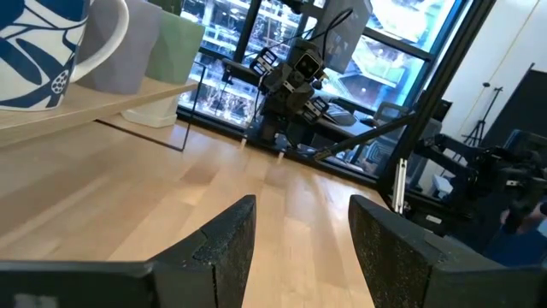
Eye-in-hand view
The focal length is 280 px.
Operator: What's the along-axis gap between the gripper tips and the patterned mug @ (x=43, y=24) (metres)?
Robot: 0.091 metres
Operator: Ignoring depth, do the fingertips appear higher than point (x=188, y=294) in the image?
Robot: yes
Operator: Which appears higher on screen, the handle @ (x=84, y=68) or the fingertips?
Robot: the handle @ (x=84, y=68)
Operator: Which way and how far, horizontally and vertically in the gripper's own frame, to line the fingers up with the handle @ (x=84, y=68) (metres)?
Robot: left by 0.167 metres, up by 0.047 metres
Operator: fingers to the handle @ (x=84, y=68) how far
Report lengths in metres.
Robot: 0.221 metres
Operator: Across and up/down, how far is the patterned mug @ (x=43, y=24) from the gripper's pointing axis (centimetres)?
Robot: left by 15.5 centimetres, up by 7.5 centimetres
